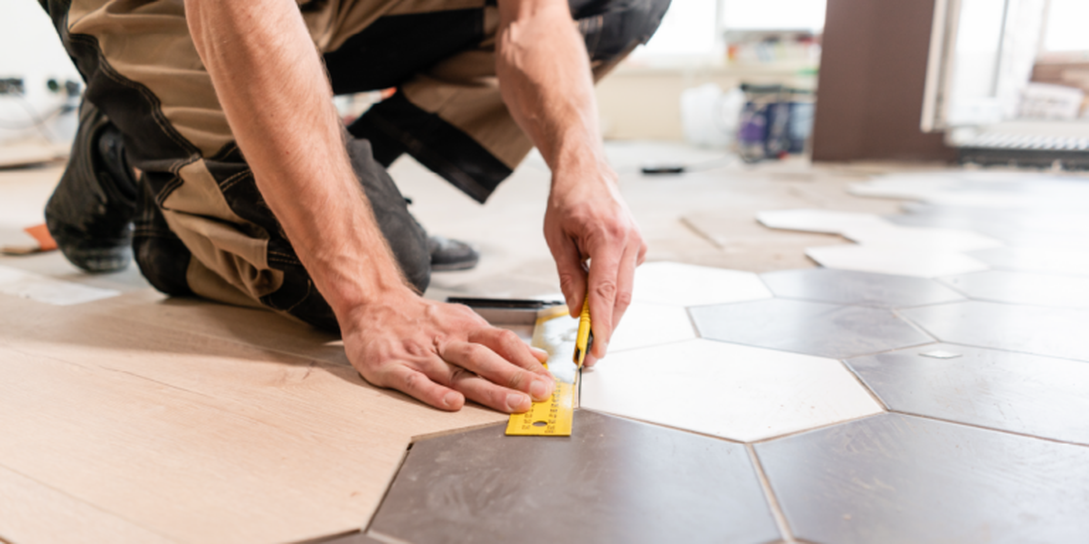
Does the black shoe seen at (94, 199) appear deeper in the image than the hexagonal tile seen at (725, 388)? yep
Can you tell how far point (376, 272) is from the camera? about 50.8 cm
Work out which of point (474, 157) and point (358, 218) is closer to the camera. point (358, 218)
